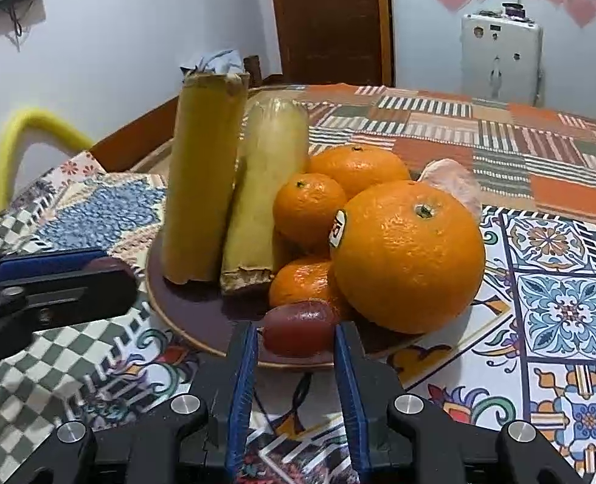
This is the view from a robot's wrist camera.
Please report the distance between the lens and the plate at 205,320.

17.9 cm

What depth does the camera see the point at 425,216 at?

13.0 cm

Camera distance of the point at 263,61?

265.6 cm

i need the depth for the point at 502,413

13.7 cm

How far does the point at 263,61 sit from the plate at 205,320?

286.8 cm

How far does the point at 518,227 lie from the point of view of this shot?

24.1 cm

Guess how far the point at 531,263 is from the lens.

21.0 cm

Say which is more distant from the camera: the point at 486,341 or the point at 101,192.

the point at 101,192

